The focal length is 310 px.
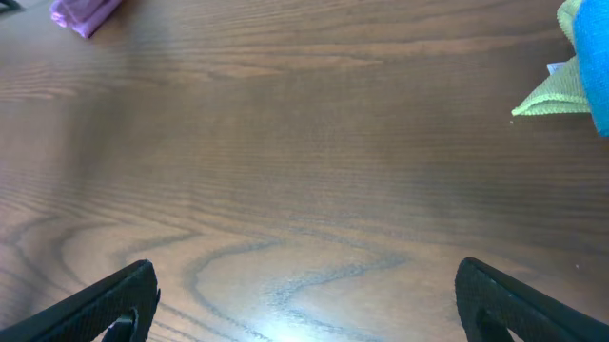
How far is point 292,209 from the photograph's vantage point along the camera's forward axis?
277 mm

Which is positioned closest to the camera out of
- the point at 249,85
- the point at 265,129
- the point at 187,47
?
the point at 265,129

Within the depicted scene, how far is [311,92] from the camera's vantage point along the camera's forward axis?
1.021ft

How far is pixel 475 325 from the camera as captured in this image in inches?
3.24

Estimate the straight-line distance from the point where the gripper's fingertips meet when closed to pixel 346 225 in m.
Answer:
0.17

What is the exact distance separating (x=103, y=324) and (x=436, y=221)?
0.717ft

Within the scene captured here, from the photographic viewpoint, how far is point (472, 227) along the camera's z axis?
223 millimetres

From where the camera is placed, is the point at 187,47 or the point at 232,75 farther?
the point at 187,47

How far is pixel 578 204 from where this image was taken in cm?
20.5

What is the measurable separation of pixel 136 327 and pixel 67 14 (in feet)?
1.90

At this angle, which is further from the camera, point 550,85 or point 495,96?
point 495,96

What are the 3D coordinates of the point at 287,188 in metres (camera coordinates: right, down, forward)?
(-0.013, 0.017, 0.286)

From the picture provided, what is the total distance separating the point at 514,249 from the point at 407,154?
0.10 metres

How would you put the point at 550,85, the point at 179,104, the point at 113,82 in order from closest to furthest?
the point at 550,85 < the point at 179,104 < the point at 113,82

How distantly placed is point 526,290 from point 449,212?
0.558ft

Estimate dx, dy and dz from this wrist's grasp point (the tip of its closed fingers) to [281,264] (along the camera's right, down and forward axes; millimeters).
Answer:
(-17, 47, 170)

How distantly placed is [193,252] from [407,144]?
22.3cm

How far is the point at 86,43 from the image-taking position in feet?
1.63

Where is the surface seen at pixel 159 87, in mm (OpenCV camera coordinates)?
(-184, -106, 396)

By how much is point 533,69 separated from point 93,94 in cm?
52.6

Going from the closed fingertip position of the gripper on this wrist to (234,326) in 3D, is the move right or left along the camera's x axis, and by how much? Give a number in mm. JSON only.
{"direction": "left", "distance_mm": 57}

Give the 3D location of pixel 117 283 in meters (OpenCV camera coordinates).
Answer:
(-0.046, 0.029, 0.077)

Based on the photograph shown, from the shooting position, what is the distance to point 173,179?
338 mm

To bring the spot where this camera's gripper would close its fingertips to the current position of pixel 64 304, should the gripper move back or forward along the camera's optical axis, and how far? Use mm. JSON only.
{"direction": "back", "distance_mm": 28}

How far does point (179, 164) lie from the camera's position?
342 mm

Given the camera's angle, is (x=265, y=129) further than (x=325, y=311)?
Yes

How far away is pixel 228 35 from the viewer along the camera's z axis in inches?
15.08
